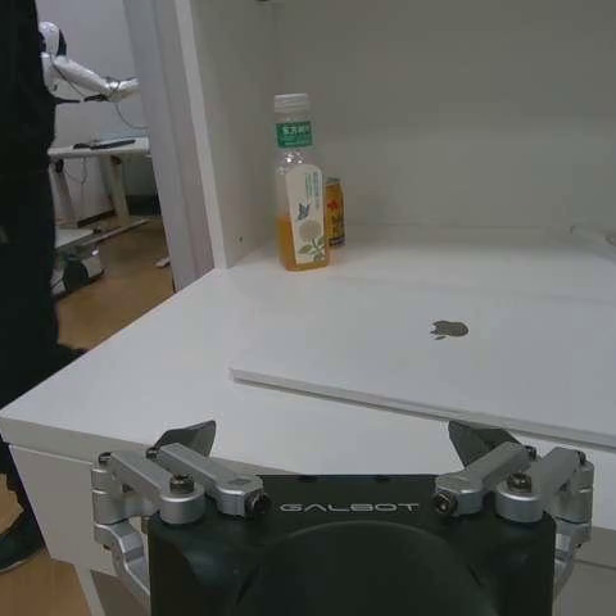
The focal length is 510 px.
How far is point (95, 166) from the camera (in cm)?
432.6
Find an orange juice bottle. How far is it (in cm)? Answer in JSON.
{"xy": [300, 199], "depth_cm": 59.3}
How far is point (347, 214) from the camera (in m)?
0.82
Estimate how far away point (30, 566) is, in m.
1.18
